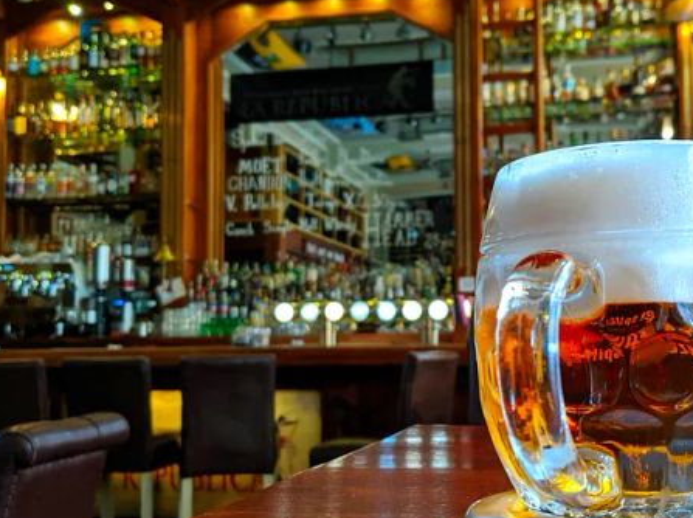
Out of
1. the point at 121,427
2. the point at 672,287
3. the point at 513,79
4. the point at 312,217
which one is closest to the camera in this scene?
the point at 672,287

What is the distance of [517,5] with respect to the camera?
20.6 feet

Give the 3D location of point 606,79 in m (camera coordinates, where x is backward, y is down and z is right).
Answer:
(-6.06, -1.26, 1.83)

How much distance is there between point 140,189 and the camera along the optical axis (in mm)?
6712

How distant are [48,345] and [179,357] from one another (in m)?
2.31

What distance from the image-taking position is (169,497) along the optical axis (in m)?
4.00

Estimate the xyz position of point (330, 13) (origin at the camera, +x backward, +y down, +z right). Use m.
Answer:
(-6.51, -1.80, -0.11)

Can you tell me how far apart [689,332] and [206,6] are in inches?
259

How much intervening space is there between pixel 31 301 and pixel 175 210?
1194mm

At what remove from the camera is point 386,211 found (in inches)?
463

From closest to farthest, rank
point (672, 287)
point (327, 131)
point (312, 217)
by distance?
1. point (672, 287)
2. point (312, 217)
3. point (327, 131)

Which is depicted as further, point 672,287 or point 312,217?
point 312,217

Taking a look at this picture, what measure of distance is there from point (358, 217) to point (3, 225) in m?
5.77

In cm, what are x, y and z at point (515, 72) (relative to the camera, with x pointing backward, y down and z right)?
(-604, -130, 118)

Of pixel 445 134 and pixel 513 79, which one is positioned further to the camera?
pixel 445 134

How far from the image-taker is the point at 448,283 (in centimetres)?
623

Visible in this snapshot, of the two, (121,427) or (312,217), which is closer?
(121,427)

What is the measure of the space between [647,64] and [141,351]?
4174 millimetres

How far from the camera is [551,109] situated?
6.07 metres

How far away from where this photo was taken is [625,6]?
20.1ft

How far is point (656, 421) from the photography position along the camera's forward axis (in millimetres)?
461

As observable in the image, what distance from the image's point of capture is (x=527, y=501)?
490mm

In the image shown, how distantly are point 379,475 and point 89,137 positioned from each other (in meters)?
6.52
